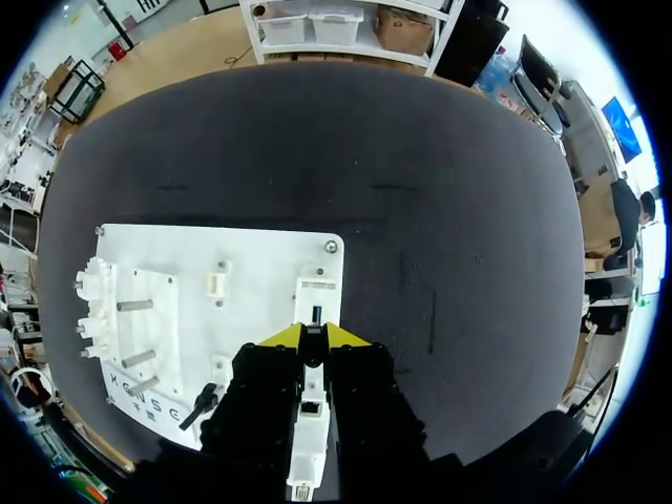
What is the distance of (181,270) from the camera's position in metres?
0.164

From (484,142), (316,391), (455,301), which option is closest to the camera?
(316,391)

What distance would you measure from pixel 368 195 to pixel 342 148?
51 millimetres

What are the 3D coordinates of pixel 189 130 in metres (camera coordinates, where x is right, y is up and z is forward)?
(-0.151, 0.129, 0.193)

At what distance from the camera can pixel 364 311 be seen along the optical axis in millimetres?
168

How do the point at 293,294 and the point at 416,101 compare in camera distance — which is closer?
the point at 293,294

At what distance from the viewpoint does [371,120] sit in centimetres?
19.3

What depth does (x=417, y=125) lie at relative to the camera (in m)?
0.193

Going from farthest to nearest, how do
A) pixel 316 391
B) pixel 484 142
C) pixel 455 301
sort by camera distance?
1. pixel 484 142
2. pixel 455 301
3. pixel 316 391

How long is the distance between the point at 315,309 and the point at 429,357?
0.383 ft

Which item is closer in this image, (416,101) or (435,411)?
(435,411)

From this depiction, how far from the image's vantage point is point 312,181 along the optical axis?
0.600 ft

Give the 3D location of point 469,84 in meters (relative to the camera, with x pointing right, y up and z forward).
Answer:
(0.969, 1.065, 0.931)

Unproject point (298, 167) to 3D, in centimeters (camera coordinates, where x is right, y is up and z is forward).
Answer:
(-2.2, 6.8, 18.5)

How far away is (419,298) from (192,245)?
0.197 meters

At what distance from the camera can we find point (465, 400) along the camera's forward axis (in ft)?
0.502

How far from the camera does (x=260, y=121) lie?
19.3 cm

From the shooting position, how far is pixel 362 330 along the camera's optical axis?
0.545ft

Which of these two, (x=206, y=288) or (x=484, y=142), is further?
(x=484, y=142)

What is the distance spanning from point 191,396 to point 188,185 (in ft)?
0.673

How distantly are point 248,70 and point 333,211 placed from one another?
22.2cm

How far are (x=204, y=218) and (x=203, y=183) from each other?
0.119ft

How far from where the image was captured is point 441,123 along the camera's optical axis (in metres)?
0.194
